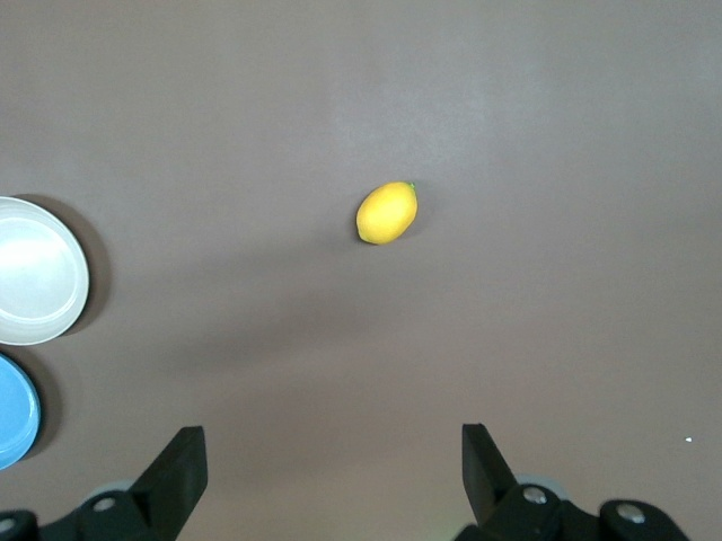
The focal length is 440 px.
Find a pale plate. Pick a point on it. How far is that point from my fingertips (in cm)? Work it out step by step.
Where the fingertips would meet: pixel (335, 431), depth ≈ 16.4 cm
Pale plate: pixel (43, 265), depth ≈ 57.7 cm
Forward = object depth - fingertip depth = 57.7 - 16.4 = 41.3 cm
Right of the fingertips ≈ -41.7 cm
Down from the fingertips ≈ -6.9 cm
Straight-line distance = sqrt(forward^2 + right^2 + down^2) = sqrt(41.3^2 + (-41.7)^2 + (-6.9)^2) = 59.1 cm
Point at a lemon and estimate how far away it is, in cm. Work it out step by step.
Pixel: (387, 211)
Edge pixels: (386, 184), (386, 242)
Size in pixels = 242 - 184 = 58 px
Physical size ≈ 7.2 cm
Distance = focal length * physical size / size in pixels = 440 * 7.2 / 58 = 54.6 cm
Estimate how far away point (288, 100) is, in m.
0.55
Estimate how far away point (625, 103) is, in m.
0.55
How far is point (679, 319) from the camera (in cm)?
60.9
